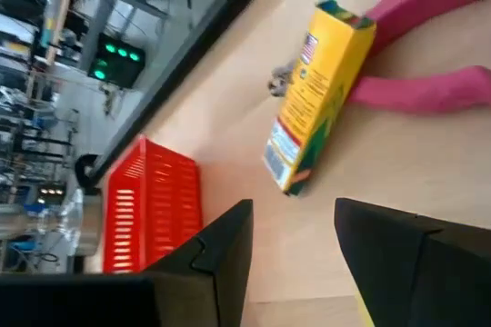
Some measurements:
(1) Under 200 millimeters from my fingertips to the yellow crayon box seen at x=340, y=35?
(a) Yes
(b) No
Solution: (a) Yes
